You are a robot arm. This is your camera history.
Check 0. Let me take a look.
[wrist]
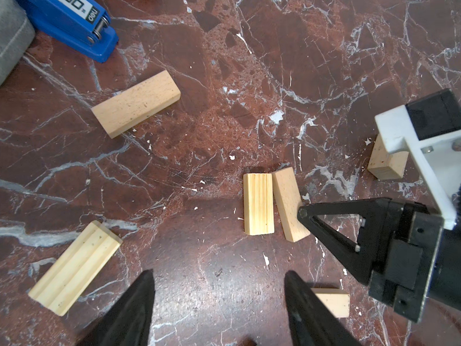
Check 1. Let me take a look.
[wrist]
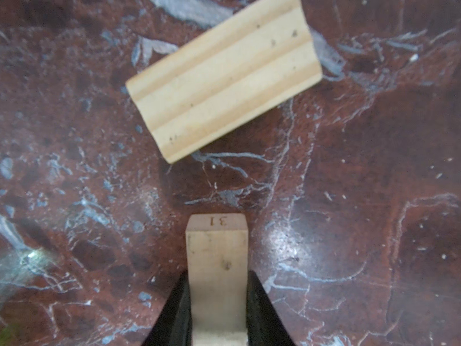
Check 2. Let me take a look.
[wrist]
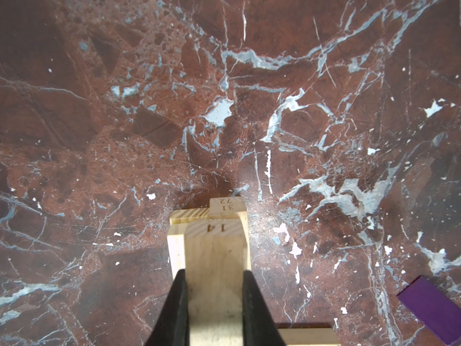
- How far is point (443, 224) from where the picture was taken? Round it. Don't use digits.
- Eighteen centimetres.
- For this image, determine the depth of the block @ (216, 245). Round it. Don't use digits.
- Eight centimetres.
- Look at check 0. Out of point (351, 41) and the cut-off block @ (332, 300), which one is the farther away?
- Point (351, 41).
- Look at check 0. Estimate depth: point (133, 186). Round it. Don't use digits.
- Eighteen centimetres.
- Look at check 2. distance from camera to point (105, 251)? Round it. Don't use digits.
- Sixteen centimetres.
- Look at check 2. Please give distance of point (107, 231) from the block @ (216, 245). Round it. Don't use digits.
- Twelve centimetres.
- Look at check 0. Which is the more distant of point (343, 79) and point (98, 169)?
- Point (343, 79).
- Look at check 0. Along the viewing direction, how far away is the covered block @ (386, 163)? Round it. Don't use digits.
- Twenty-seven centimetres.
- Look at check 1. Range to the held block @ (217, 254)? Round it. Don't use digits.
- Eight centimetres.
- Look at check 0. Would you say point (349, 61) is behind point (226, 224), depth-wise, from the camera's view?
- Yes.
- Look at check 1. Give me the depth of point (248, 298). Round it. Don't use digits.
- Eight centimetres.
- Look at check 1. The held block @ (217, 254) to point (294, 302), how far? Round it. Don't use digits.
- Six centimetres.
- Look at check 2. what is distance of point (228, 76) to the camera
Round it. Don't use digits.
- Thirteen centimetres.
